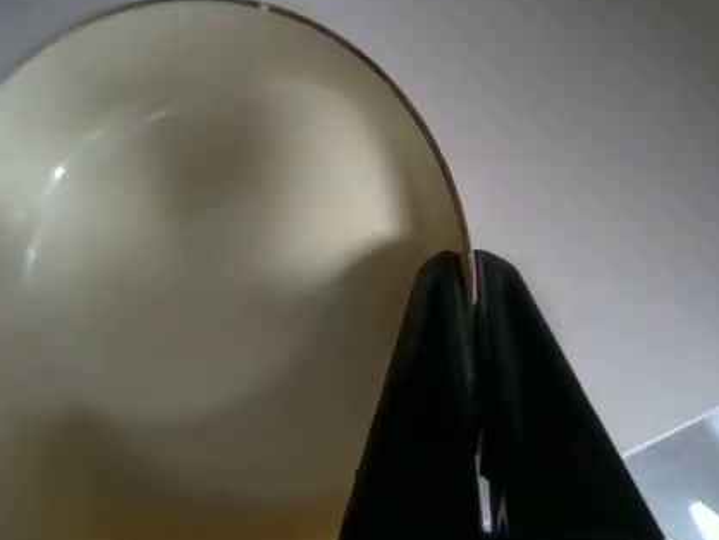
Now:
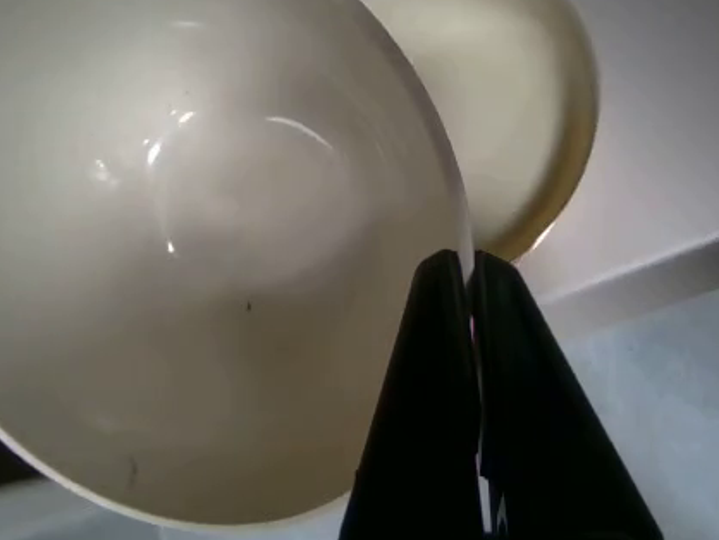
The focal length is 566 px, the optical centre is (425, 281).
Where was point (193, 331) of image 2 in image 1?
out of view
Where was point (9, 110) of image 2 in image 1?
out of view
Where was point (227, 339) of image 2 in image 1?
out of view
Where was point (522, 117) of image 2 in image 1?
[359, 240]
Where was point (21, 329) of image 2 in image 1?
out of view
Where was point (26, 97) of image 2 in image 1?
out of view
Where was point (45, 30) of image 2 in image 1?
out of view
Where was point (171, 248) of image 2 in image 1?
out of view
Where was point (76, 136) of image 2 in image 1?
out of view
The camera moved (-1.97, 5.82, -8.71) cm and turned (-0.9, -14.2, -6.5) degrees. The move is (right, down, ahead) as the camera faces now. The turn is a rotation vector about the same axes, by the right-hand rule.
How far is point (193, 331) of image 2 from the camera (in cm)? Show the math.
Same point in image 1: out of view, so can't triangulate
Depth by eye ≈ 18.3 cm
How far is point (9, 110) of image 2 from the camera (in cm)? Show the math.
Same point in image 1: out of view, so can't triangulate
Depth by eye ≈ 15.0 cm
